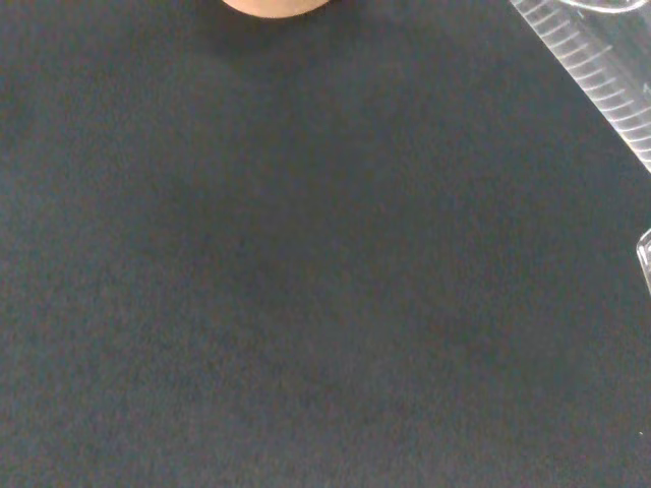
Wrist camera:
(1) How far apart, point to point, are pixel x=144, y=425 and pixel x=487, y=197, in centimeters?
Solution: 17.1
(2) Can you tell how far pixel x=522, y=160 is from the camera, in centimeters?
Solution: 25.4
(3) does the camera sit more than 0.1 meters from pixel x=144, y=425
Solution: yep
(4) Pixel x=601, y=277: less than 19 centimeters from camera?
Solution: nope
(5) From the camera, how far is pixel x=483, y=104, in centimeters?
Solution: 25.8
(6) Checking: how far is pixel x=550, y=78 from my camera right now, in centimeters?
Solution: 25.6
